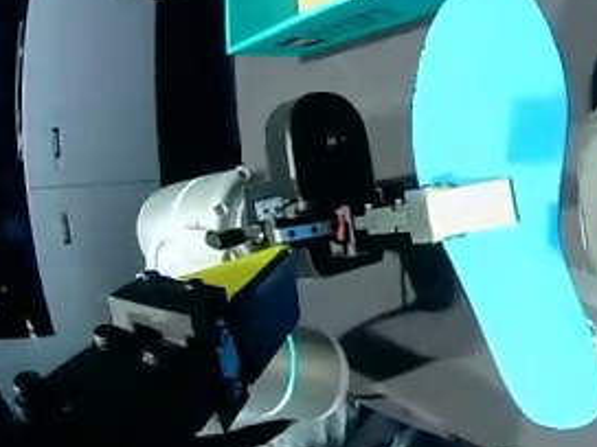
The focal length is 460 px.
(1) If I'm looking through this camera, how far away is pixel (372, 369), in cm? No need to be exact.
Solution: 77 centimetres
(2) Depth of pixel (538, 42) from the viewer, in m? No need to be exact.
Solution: 0.19 metres
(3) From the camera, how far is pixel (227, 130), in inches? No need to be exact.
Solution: 106 inches
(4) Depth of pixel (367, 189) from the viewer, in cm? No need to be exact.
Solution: 30 centimetres
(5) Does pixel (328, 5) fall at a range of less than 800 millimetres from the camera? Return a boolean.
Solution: true
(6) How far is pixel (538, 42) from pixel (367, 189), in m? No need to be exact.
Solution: 0.14 metres
